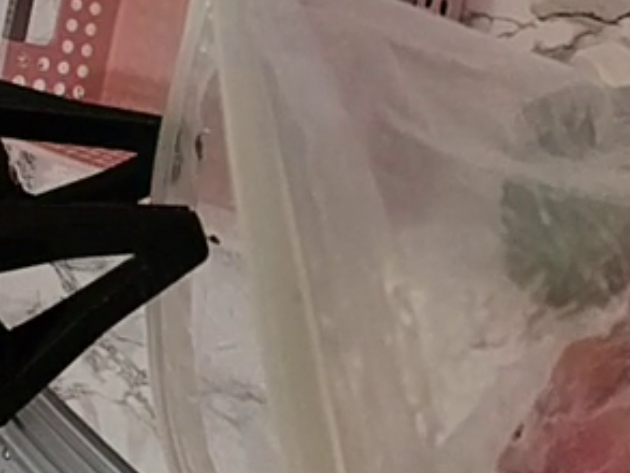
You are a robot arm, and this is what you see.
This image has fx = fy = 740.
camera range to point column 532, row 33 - 318 millimetres
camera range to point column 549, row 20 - 312 millimetres
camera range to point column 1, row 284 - 593 millimetres
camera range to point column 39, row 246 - 157 millimetres
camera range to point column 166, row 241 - 173 millimetres
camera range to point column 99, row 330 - 182 millimetres
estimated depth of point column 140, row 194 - 208 millimetres
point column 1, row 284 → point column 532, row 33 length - 477 millimetres
